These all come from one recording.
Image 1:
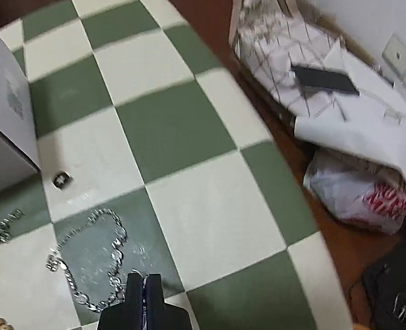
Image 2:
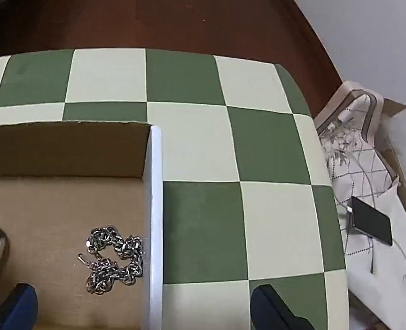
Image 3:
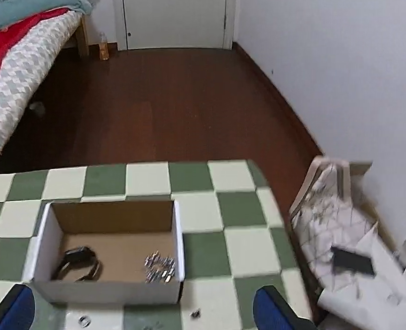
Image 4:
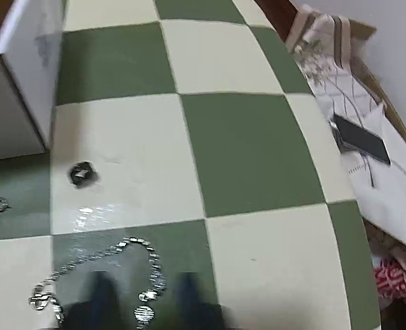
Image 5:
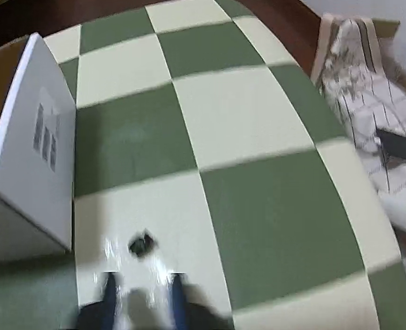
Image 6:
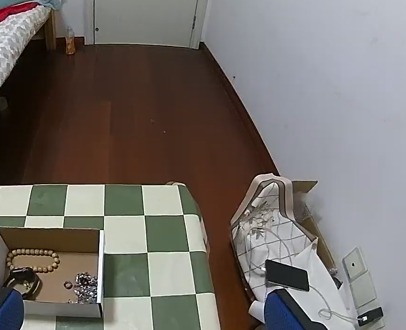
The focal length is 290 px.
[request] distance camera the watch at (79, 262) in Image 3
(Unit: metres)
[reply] 0.370 metres.
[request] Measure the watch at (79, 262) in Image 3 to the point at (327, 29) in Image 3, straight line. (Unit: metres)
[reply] 1.287 metres.
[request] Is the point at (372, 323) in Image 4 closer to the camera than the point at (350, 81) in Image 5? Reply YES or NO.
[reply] YES.
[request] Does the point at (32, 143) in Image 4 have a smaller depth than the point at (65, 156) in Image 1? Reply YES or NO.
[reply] YES.
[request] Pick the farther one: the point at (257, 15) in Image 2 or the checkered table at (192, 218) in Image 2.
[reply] The point at (257, 15) in Image 2.
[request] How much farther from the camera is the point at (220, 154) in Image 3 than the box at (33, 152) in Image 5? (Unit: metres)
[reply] 1.190 metres.
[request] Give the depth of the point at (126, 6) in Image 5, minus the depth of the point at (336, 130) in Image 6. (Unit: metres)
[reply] 0.334 metres.
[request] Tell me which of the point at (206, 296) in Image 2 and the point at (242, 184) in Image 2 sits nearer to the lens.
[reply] The point at (206, 296) in Image 2.
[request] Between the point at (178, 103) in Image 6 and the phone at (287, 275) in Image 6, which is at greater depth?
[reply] The point at (178, 103) in Image 6.
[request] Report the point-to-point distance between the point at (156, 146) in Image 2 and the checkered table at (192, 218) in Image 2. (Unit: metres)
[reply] 0.082 metres.
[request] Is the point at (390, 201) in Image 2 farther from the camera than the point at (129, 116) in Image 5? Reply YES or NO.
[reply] YES.
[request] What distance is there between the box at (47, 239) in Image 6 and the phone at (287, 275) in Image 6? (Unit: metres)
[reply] 0.669 metres.
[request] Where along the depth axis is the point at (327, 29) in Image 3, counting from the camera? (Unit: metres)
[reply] 1.108 metres.
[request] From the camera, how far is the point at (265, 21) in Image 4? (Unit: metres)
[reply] 0.246 metres.
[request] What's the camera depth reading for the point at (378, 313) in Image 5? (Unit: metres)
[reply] 0.118 metres.
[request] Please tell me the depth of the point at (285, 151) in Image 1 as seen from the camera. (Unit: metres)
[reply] 0.753 metres.
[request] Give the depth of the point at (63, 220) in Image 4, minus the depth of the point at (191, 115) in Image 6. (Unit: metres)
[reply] -1.506 metres.
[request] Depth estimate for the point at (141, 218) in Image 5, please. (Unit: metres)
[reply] 0.153 metres.
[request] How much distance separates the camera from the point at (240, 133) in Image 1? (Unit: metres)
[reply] 0.232 metres.
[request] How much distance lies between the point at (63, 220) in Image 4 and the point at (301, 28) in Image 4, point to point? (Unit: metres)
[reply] 0.632 metres.
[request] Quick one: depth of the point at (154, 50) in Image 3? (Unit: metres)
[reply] 2.242 metres.
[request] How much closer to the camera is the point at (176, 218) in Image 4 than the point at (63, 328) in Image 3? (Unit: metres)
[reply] 0.155 metres.
